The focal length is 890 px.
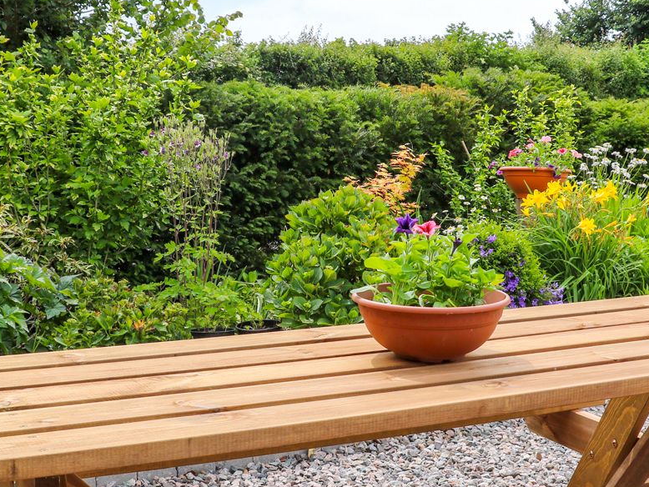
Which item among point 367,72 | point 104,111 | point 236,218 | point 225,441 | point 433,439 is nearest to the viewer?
point 225,441

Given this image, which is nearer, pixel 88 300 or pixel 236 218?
pixel 88 300

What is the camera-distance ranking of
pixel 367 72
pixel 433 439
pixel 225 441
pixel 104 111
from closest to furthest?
pixel 225 441 < pixel 433 439 < pixel 104 111 < pixel 367 72

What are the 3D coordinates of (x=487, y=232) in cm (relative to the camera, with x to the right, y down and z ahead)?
(90, -6, 492)

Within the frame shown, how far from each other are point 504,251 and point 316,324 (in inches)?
50.8

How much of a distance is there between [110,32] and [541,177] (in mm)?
3150

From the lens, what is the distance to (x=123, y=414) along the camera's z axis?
1589 mm

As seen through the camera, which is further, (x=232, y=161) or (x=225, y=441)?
(x=232, y=161)

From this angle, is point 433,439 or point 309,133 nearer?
point 433,439

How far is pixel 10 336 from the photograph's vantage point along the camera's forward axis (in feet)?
12.5

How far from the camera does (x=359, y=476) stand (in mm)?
3372

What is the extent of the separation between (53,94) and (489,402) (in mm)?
3970

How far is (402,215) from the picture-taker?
560 cm

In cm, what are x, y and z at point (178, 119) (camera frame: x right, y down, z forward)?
(-91, -77, 553)

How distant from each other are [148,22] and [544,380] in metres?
5.65

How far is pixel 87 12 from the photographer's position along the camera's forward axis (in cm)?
779

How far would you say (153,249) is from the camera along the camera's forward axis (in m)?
5.50

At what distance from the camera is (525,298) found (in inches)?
180

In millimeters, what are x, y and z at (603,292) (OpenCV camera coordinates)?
(1517, 266, 4845)

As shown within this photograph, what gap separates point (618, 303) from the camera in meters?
2.75

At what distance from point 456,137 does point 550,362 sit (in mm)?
5625

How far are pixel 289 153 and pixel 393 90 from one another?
162cm

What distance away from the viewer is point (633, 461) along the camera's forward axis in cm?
240
